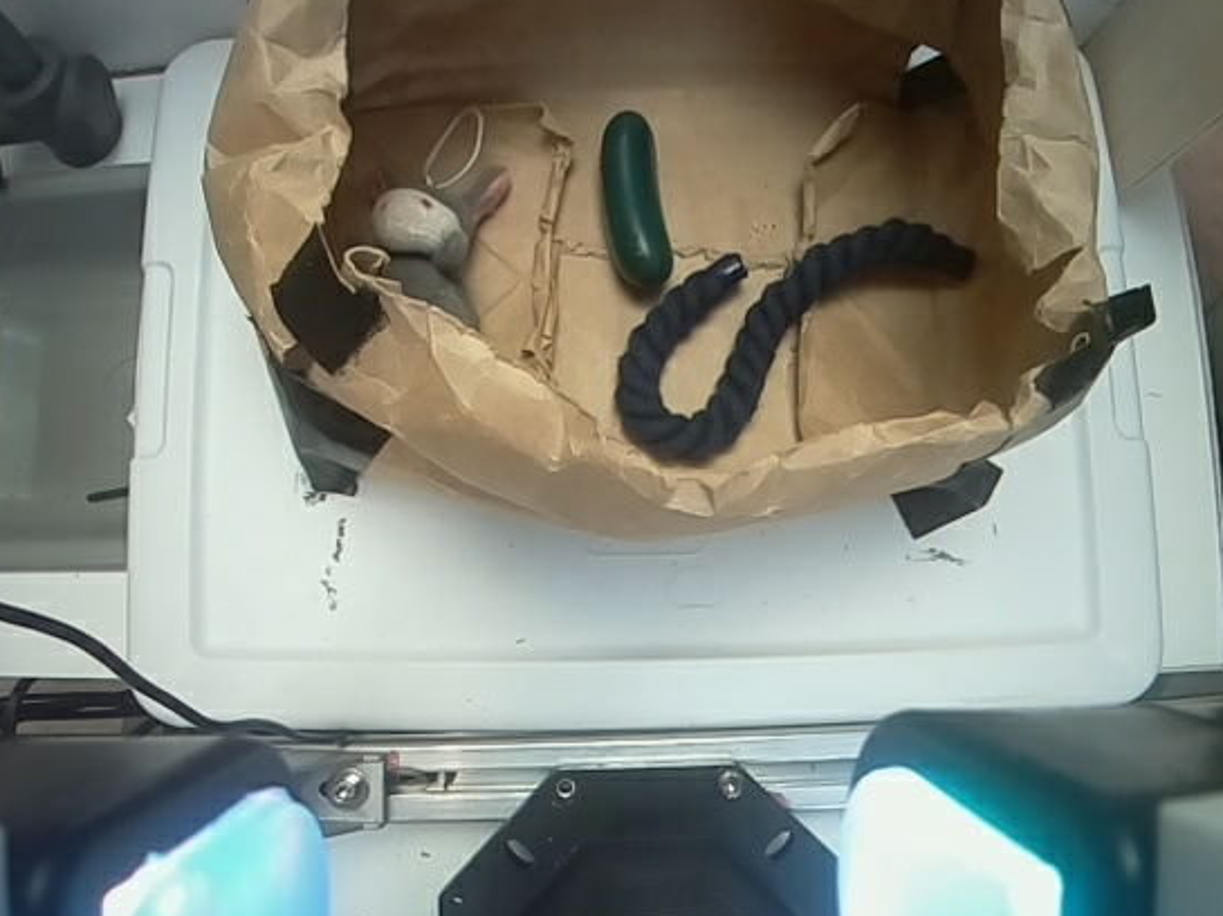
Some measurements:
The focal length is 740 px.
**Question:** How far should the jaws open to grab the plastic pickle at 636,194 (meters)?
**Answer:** 0.021 meters

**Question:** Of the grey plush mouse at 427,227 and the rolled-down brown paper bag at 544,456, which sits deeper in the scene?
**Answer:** The grey plush mouse

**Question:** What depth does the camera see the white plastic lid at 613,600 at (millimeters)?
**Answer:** 284 millimeters

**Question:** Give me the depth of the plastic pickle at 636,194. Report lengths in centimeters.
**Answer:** 27.9 centimeters

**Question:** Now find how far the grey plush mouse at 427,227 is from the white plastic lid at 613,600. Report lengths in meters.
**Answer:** 0.151 meters

